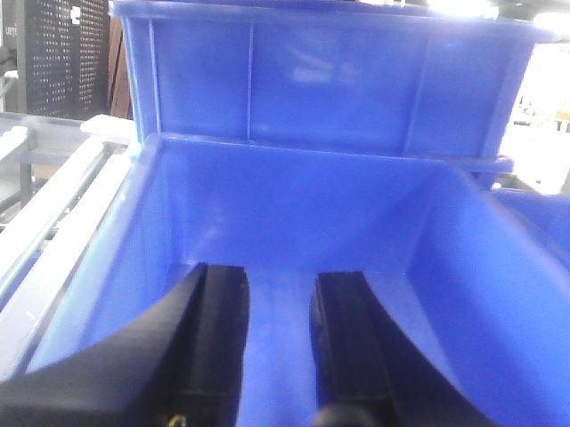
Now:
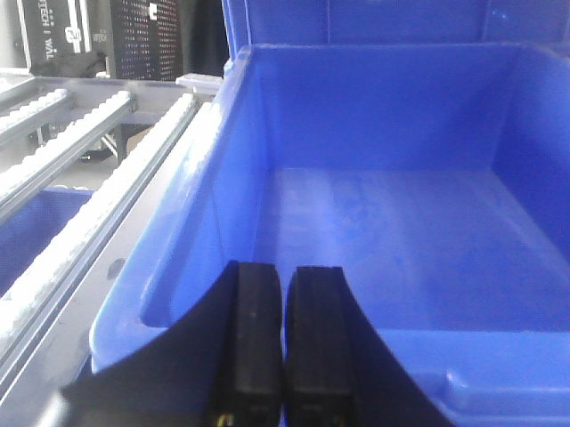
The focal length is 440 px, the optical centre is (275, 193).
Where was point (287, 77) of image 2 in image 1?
[199, 171]
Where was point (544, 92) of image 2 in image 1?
[461, 223]
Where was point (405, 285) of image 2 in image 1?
out of view
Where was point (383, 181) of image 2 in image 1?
[297, 287]
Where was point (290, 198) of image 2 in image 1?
hidden
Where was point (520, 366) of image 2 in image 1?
out of view
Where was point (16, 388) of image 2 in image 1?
out of view
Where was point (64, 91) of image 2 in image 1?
out of view
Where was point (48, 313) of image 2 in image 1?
out of view
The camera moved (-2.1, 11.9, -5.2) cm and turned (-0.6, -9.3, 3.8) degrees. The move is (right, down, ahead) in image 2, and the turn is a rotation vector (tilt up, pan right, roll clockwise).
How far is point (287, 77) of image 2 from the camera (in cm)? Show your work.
In image 1: (199, 171)
Lens distortion: small
Corrected for the turn = (199, 171) rotated by (0.6, 9.3, -3.8) degrees = (270, 169)
Shift in y = 169 − 77 = 92 px
Pixels from centre = 169 − 193 = -24 px
Depth = (focal length × move down − pixels from centre × move ahead) / shift = (440 × 11.9 − (-24) × (-5.2)) / 92 = (5236 − 124.8) / 92 = 5111.2 / 92 = 55.6 cm
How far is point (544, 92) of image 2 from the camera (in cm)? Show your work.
In image 1: (461, 223)
Lens distortion: small
Corrected for the turn = (461, 223) rotated by (0.6, 9.3, -3.8) degrees = (554, 205)
Shift in y = 205 − 92 = 113 px
Pixels from centre = 205 − 193 = 12 px
Depth = (focal length × move down − pixels from centre × move ahead) / shift = (440 × 11.9 − 12 × (-5.2)) / 113 = (5236 − (-62.4)) / 113 = 5298.4 / 113 = 46.9 cm
